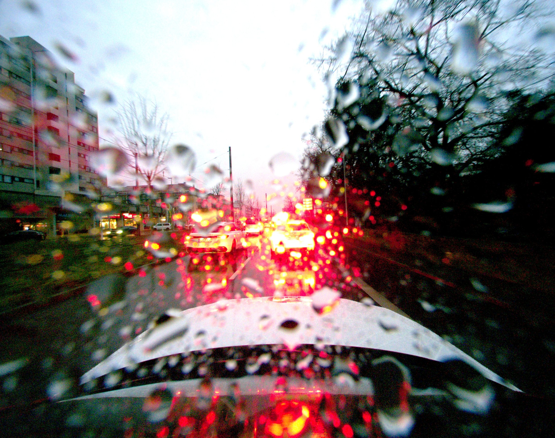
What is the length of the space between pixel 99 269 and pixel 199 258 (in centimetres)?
279

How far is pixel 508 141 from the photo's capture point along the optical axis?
16.0 ft

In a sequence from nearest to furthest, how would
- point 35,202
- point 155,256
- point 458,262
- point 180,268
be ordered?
point 458,262 < point 180,268 < point 155,256 < point 35,202

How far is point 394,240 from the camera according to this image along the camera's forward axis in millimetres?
8620

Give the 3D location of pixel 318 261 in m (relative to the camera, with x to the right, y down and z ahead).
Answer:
(1.39, 1.62, 7.75)

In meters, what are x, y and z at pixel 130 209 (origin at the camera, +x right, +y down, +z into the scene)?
(-36.10, -1.99, 49.58)

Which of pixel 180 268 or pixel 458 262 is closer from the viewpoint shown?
pixel 458 262

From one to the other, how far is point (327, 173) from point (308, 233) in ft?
43.4

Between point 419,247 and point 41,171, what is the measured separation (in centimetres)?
6535

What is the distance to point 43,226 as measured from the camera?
129ft

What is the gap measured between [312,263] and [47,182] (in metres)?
60.9

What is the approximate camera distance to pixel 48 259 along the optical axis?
859cm

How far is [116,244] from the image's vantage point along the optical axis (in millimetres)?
14693

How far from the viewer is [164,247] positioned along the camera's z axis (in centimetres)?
1107

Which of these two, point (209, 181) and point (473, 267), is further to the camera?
point (209, 181)

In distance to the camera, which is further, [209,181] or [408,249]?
[209,181]

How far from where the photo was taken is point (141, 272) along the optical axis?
6.22m

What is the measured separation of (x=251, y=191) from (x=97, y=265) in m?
33.2

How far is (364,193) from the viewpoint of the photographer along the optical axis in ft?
40.6

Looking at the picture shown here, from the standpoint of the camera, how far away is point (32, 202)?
30.3 meters

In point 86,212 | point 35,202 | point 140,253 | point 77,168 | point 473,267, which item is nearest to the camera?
point 473,267

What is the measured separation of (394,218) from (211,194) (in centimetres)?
1485

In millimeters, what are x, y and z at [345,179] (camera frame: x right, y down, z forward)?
(5363, -3123, 17321)
